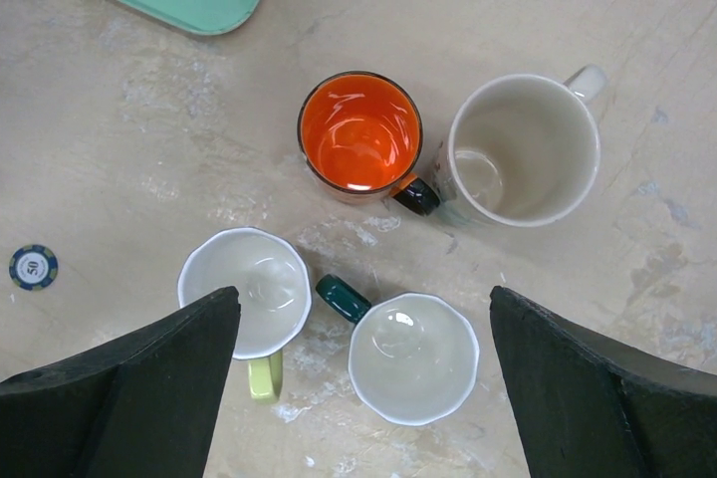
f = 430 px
Q1. Would you say the yellow mug is left or right of the gripper?
A1. Left.

Q2. Left/right offset of the orange cup with respect to the end effector? Give it in centimeters.
A2. 0.3 cm left.

Q3. Along the approach axis only, how far from the fingertips to the orange cup? Give it in centimeters.
A3. 25.0 cm.

